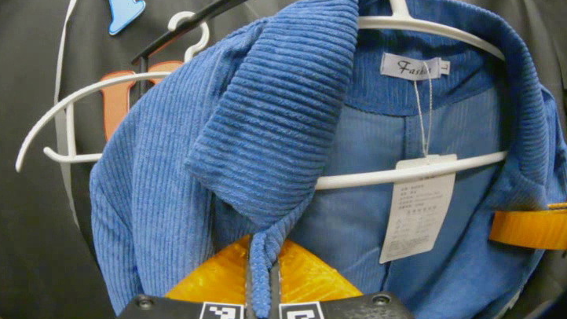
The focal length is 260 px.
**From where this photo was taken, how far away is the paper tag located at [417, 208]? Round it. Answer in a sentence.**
The paper tag located at [417, 208] is at a depth of 0.15 meters.

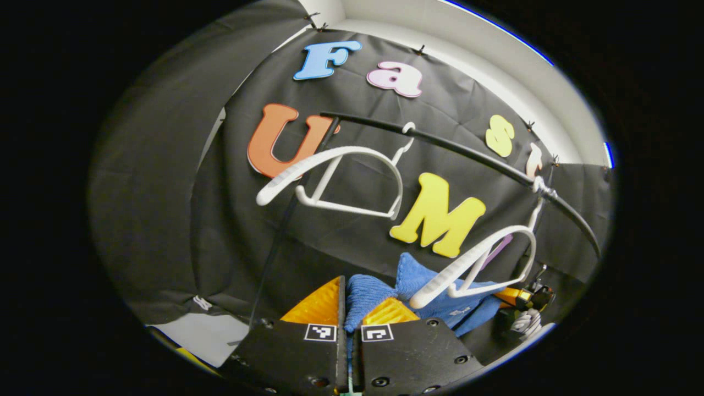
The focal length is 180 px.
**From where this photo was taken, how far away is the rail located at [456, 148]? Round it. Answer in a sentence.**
The rail located at [456, 148] is at a depth of 0.21 meters.

